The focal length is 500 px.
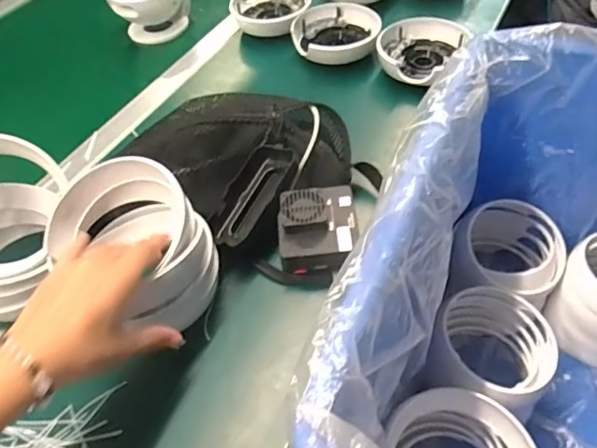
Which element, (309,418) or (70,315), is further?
(70,315)

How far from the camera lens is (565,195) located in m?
0.528

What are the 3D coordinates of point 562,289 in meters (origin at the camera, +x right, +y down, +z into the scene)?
(0.284, 0.071, 0.540)

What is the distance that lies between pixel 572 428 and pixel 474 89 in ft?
1.162

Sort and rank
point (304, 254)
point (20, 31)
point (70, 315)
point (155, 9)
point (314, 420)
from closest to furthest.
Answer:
1. point (314, 420)
2. point (70, 315)
3. point (304, 254)
4. point (155, 9)
5. point (20, 31)

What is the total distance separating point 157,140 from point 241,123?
3.35 inches

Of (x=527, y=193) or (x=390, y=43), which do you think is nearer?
(x=527, y=193)

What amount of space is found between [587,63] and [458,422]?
0.343 m

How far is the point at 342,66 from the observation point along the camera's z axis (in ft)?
2.243

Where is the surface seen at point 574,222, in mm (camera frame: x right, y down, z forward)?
(307, -2, 554)

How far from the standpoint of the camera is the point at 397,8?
0.786 meters

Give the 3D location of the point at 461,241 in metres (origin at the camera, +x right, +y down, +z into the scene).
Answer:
(0.178, 0.019, 0.548)

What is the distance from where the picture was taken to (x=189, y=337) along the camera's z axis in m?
0.426

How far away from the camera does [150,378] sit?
0.407m

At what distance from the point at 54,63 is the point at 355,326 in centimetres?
101.1

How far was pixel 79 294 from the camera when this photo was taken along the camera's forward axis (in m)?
0.320

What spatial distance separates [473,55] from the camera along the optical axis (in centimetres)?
43.5

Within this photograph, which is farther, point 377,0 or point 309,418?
point 377,0

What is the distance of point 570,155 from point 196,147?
374 millimetres

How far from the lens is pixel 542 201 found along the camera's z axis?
552 mm

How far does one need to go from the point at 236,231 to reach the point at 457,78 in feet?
0.793

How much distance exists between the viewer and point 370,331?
289mm

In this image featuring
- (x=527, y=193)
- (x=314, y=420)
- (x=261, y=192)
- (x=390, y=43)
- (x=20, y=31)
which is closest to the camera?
(x=314, y=420)
